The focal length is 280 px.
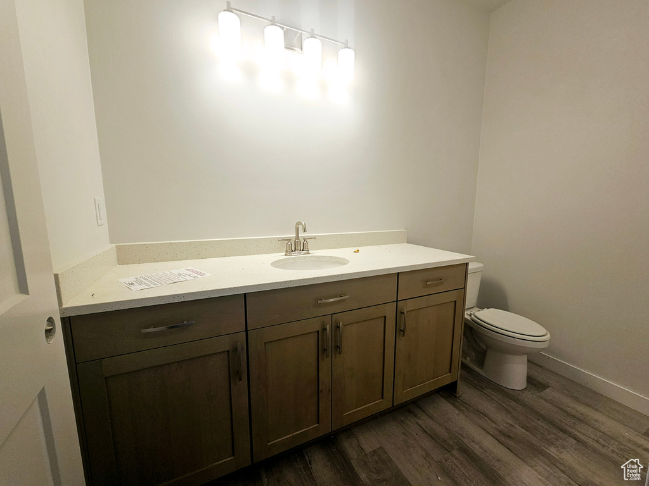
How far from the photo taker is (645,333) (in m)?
1.60

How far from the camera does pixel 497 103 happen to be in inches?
89.2

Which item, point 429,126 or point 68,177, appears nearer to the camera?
point 68,177

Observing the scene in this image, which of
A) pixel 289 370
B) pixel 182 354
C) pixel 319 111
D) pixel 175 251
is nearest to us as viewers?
pixel 182 354

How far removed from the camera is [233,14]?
1379 millimetres

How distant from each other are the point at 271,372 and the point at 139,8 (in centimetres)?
173

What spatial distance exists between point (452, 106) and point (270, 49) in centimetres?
149

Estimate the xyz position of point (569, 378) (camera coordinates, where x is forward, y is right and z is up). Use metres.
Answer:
(1.94, 1.69, -0.93)

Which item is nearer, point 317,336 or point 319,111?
point 317,336

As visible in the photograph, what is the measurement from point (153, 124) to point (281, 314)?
111cm

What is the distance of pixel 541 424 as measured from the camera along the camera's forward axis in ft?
5.02

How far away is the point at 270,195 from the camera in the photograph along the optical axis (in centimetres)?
167

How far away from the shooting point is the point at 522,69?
208cm

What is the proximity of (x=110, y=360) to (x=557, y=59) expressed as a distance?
2.94m

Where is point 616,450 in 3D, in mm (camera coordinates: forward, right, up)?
(1367, 1423, -1013)

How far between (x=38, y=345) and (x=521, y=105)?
111 inches

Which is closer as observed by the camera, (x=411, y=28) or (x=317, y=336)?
(x=317, y=336)

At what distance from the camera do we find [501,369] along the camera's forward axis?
6.05ft

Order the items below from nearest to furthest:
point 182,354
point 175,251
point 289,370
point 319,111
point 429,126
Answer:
point 182,354 → point 289,370 → point 175,251 → point 319,111 → point 429,126

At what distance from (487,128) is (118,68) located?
8.34 feet

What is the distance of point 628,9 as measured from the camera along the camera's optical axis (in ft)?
5.13

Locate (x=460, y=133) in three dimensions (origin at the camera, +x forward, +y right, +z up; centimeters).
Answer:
(230, 111, 89)

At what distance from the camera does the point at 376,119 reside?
1.94 m
